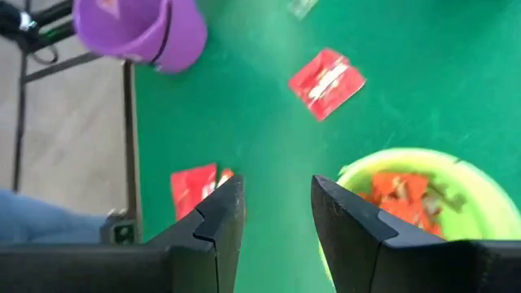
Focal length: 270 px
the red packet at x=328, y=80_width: 7.8 cm
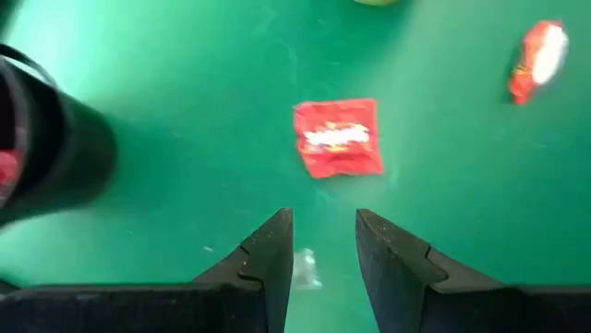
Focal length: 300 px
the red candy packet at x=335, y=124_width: 7.8 cm
